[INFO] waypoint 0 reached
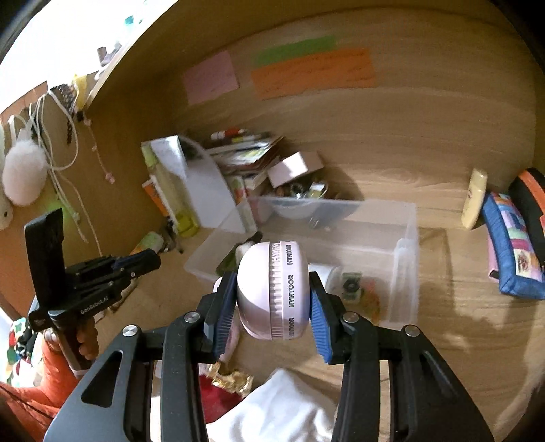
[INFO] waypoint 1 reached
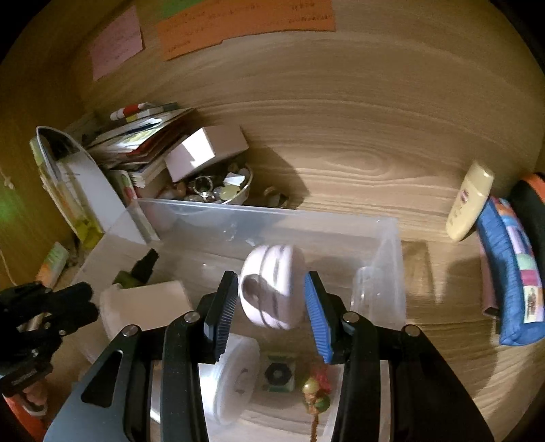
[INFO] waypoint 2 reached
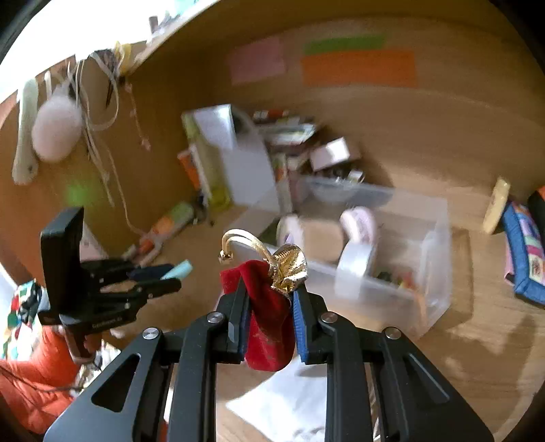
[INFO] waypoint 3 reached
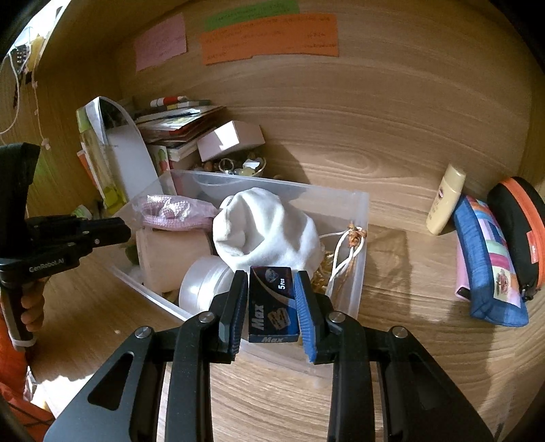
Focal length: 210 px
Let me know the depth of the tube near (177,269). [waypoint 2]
22.8cm
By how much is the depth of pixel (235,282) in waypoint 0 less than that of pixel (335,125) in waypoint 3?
14.6cm
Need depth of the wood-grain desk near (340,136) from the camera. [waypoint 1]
20.9cm
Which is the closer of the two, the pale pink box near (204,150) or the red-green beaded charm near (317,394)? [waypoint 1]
The red-green beaded charm
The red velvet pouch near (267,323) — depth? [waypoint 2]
10.0cm
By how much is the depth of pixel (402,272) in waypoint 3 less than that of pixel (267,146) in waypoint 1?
4.0cm
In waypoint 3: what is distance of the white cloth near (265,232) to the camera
14.5cm
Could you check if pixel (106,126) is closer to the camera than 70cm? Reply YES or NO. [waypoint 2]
YES
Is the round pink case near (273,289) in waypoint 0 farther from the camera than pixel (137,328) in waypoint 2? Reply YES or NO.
NO
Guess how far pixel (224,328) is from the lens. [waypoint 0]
8.1cm
